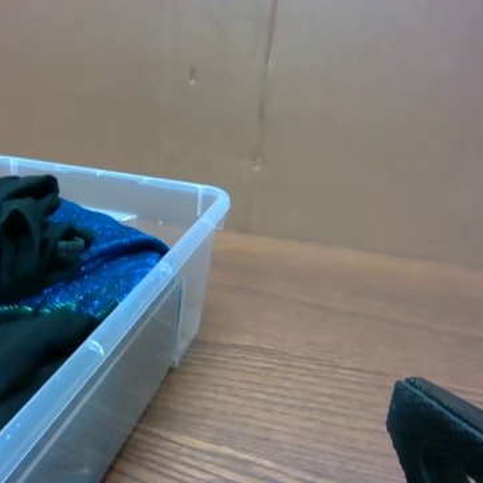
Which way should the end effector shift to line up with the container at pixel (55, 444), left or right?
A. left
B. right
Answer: A
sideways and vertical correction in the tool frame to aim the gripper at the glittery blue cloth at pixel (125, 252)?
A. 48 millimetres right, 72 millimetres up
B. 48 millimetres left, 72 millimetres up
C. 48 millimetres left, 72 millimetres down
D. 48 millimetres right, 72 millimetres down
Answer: C
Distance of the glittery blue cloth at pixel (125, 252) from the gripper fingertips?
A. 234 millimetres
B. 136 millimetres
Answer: A
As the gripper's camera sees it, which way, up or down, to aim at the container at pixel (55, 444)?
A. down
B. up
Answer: A
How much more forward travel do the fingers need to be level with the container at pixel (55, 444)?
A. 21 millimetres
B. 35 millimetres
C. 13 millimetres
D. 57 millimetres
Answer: D
